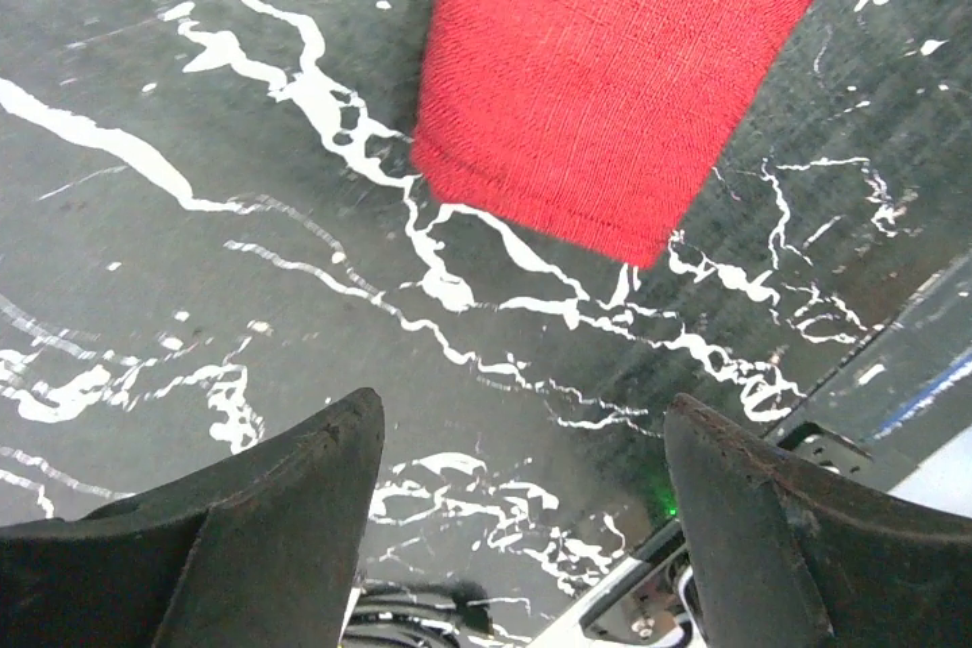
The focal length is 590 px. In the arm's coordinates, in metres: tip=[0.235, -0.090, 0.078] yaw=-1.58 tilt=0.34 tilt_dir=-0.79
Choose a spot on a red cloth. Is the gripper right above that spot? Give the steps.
Red cloth: pixel (586, 97)
Going straight down, the gripper lands at: (477, 270)
Error right in the image ≈ 0.026 m
Error up in the image ≈ 0.062 m
Image right, in the arm's axes = (cos(yaw), sin(yaw)) = (cos(-1.58), sin(-1.58)) = (-0.009, -1.000)
Image up, in the arm's axes = (-sin(yaw), cos(yaw)) = (1.000, -0.009)
Move = error right × image right + error up × image up = 0.026 × (-0.009, -1.000) + 0.062 × (1.000, -0.009) = (0.062, -0.027) m
Goal = tip + move = (0.235, -0.090) + (0.062, -0.027) = (0.297, -0.117) m
Distance to move = √(0.062² + (-0.027)²) = 0.068 m
Lined up (within 0.02 m)? 0.068 ≥ 0.02, so no
